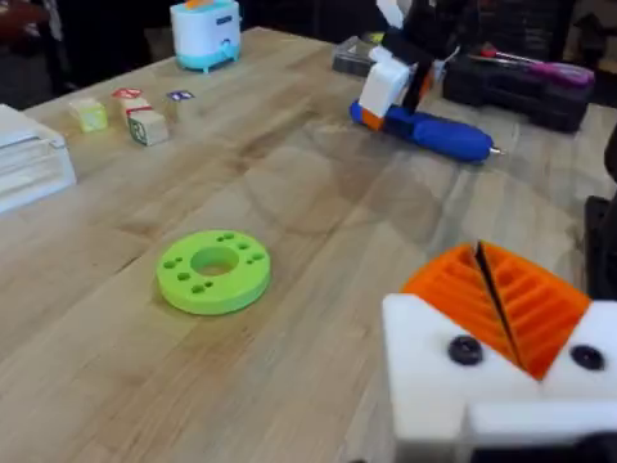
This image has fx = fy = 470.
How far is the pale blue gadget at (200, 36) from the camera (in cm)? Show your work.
Real size ≈ 11.5 cm
Endpoints: (174, 36), (241, 36)
Size in the image = 241 − 174 = 67 px
Depth = focal length × real size / size in the image = 470 × 11.5 / 67 = 80.7 cm
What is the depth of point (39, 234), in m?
0.415
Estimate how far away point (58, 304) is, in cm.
35.7
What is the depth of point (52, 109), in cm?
60.8
